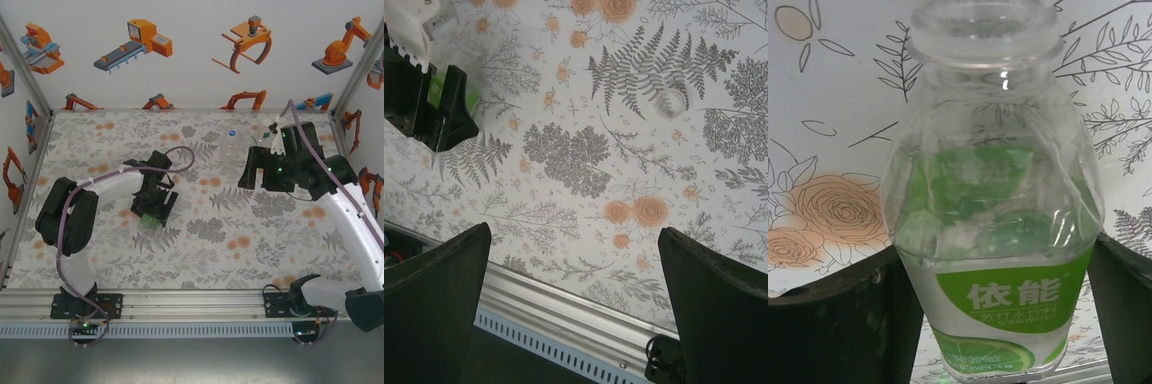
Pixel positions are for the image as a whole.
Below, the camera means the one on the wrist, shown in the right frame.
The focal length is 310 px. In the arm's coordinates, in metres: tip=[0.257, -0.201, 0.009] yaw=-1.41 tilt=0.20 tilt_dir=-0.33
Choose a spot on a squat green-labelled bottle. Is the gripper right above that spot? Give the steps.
Squat green-labelled bottle: at (993, 200)
Where the gripper would land: (1008, 232)
Gap right in the image ≈ -0.007 m
Gap up in the image ≈ 0.055 m
Image right, in the arm's axes = (cos(yaw), sin(yaw)) = (cos(-1.41), sin(-1.41)) = (0.160, -0.987)
Image up, in the arm's axes = (-sin(yaw), cos(yaw)) = (0.987, 0.160)
Move = gap right * image right + gap up * image up = -0.007 * (0.160, -0.987) + 0.055 * (0.987, 0.160) = (0.053, 0.016) m
New position = tip + move = (0.257, -0.201) + (0.053, 0.016) = (0.310, -0.185) m
Distance to move = sqrt(0.053^2 + 0.016^2) = 0.055 m
Lined up (within 0.02 m)? 0.055 >= 0.02, so no
